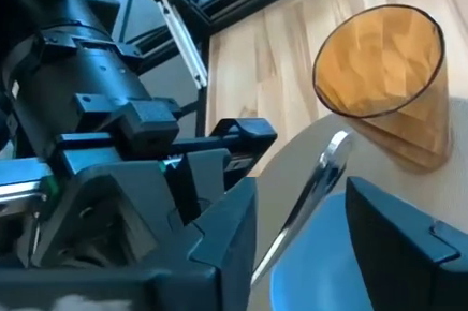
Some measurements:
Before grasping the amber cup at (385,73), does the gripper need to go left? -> Nope.
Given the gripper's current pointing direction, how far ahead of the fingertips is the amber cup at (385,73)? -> Around 18.6 centimeters.
